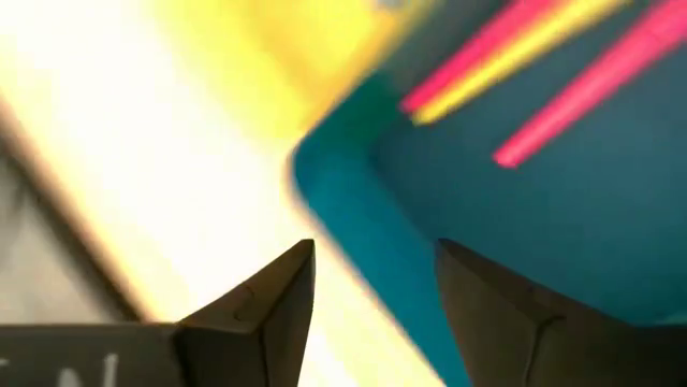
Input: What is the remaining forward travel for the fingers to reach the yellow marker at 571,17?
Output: Still 6.8 centimeters.
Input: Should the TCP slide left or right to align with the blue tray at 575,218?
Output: Right for the blue tray at 575,218.
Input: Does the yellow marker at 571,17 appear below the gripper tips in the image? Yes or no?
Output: No.
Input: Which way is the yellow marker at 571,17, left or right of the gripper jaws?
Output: Pretty sure it's right.
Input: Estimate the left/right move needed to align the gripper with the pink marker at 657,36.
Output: Best guess: 11.6 centimeters right.
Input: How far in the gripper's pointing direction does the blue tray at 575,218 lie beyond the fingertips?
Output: The blue tray at 575,218 is 6.1 centimeters ahead.
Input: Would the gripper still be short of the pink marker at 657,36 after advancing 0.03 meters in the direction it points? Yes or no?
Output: Yes.
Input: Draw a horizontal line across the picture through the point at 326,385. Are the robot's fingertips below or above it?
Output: In the picture, the robot's fingertips are above the point at 326,385.
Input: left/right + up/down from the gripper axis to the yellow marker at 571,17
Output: It's 8.6 centimeters right and 7.7 centimeters up.
